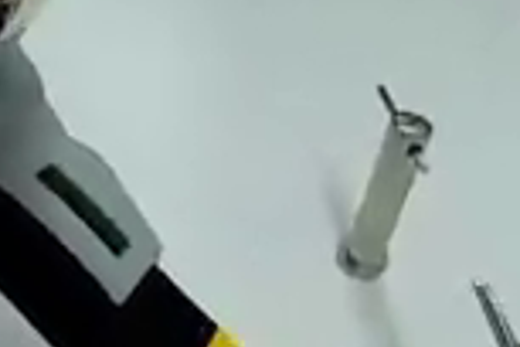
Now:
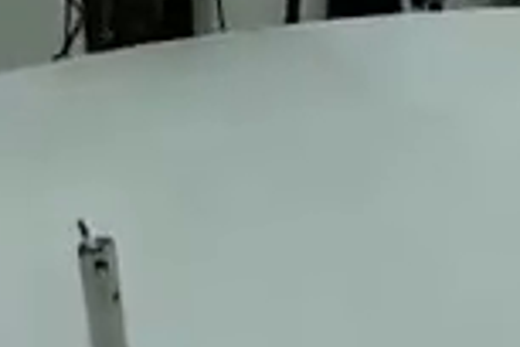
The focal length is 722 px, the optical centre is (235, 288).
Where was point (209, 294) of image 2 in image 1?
[457, 194]
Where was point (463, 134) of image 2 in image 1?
out of view
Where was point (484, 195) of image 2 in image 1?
out of view
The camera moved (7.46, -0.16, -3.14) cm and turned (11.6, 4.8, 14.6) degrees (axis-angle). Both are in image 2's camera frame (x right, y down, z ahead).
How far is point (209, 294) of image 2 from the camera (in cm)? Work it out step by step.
In image 1: (457, 194)
Lens distortion: too large to triangulate
Depth by eye: about 32.9 cm
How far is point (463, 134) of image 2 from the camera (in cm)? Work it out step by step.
In image 1: out of view, so can't triangulate
Depth by eye: about 46.4 cm
